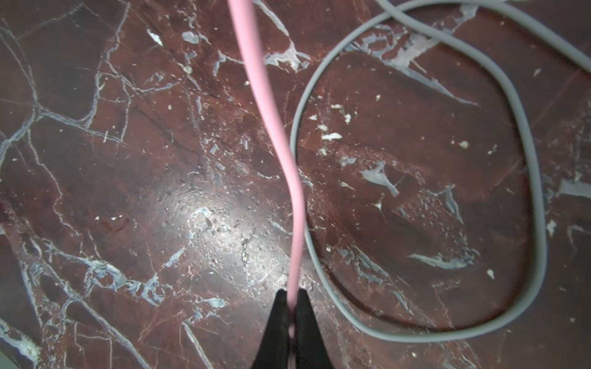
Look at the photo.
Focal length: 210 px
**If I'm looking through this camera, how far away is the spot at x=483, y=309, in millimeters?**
Around 127 mm

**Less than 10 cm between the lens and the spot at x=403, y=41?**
No

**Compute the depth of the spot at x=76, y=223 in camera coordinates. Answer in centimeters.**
Around 17 cm

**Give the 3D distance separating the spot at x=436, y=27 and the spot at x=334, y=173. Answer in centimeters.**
Around 10 cm

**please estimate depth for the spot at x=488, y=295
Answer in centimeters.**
Around 13 cm

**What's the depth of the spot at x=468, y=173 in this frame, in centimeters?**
Around 12 cm

